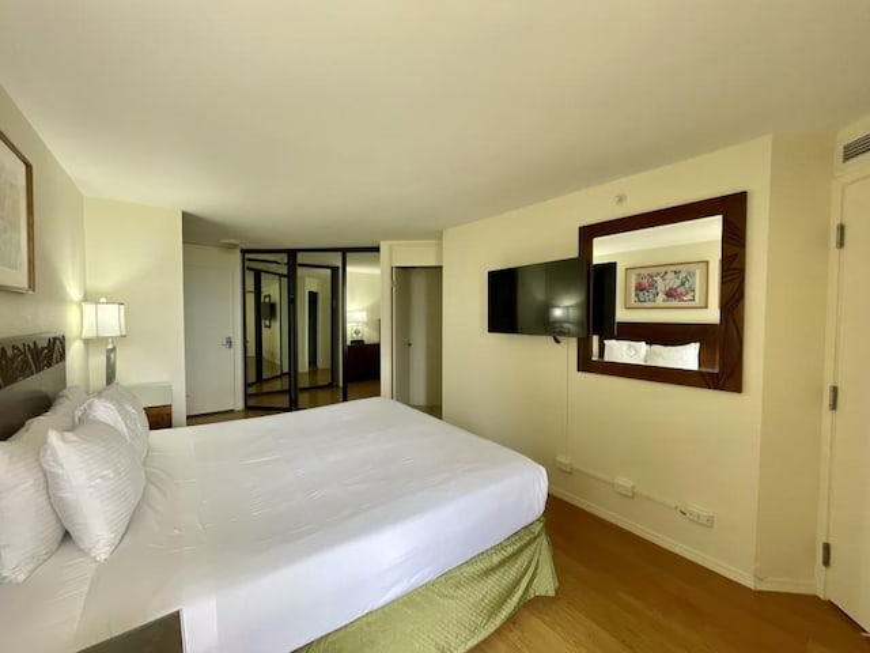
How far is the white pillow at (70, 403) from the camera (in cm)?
177.3
